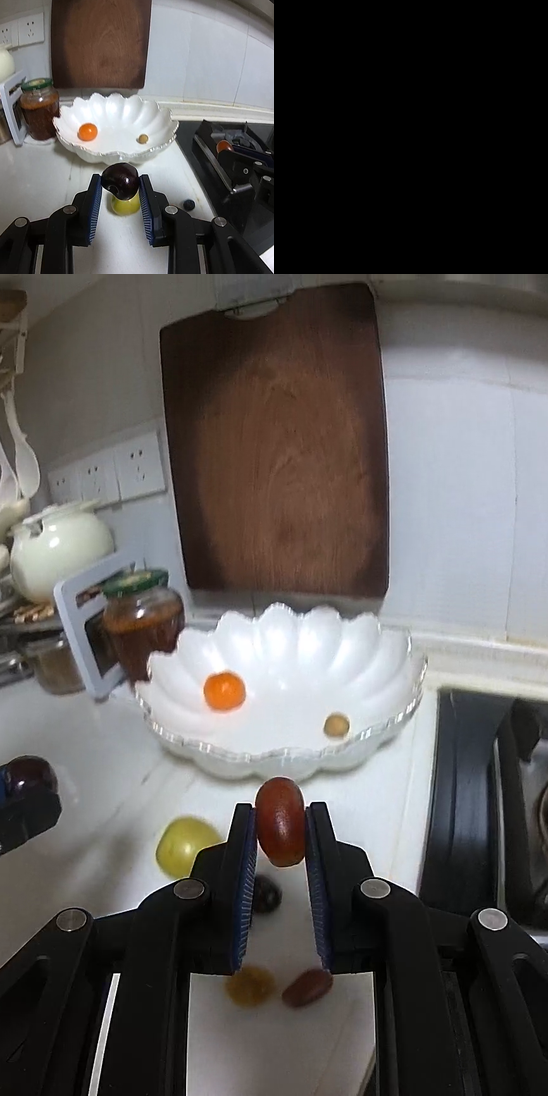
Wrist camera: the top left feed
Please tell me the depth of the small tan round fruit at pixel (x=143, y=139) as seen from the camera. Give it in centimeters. 38.2cm
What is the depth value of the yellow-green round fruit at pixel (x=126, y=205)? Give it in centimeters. 22.1cm
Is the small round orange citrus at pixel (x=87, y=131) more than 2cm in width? yep
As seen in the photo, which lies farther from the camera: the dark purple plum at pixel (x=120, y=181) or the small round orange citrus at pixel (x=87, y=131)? the small round orange citrus
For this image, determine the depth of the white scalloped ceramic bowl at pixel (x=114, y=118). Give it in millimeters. 483mm
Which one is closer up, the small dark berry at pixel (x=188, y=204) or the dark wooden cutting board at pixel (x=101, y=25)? the small dark berry
